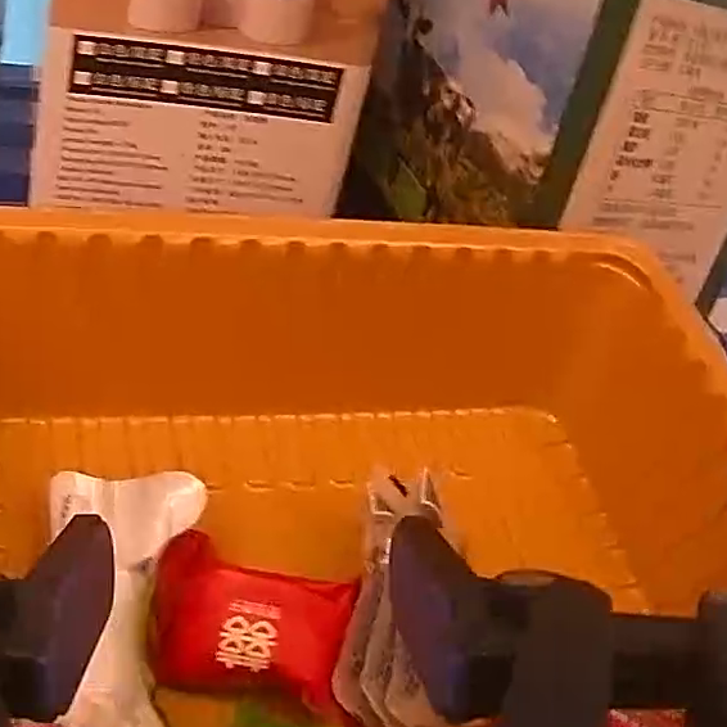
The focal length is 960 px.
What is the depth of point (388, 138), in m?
0.450
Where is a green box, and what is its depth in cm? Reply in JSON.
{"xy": [605, 44], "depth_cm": 30.7}
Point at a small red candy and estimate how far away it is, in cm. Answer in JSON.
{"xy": [227, 628], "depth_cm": 23.5}
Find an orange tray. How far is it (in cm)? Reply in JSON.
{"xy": [577, 414], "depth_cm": 34.6}
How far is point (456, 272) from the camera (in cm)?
31.9
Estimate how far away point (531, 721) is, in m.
0.071
